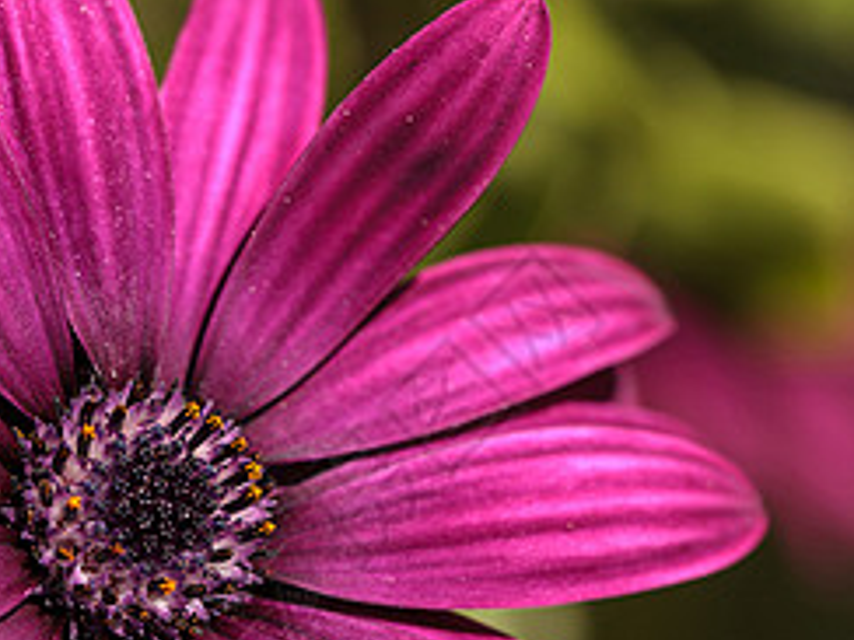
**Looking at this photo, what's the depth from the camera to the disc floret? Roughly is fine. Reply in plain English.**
Around 14 centimeters.

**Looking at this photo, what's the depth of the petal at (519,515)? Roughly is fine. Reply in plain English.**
Around 13 centimeters.

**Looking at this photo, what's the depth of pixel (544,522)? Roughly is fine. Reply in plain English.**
Around 13 centimeters.

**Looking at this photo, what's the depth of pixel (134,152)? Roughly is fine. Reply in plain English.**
Around 12 centimeters.

